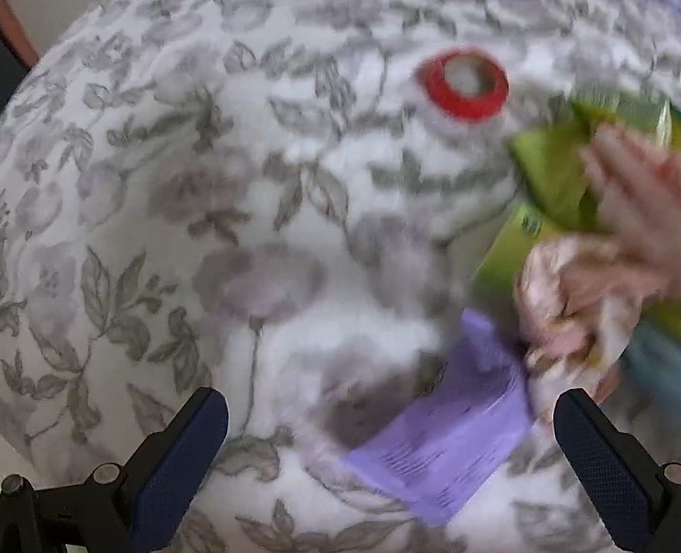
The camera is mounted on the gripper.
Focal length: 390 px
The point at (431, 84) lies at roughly 9 inches from the camera.
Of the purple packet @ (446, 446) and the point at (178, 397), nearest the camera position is the purple packet @ (446, 446).
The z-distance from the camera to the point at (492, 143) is 9 inches.
